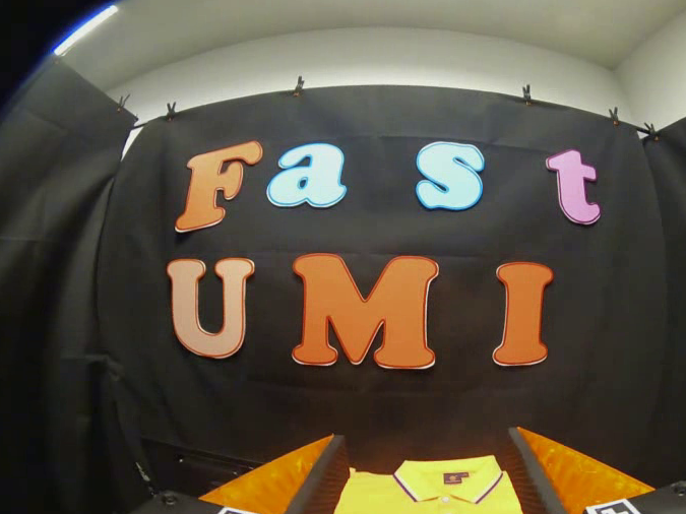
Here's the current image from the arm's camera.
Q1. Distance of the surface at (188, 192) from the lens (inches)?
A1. 37.7

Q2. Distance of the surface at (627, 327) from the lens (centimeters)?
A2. 64.4

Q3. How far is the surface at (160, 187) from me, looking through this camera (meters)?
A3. 0.978

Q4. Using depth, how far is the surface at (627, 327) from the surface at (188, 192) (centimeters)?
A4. 137.2

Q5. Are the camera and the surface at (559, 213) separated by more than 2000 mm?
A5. no

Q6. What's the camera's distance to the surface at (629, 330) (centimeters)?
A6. 64.0

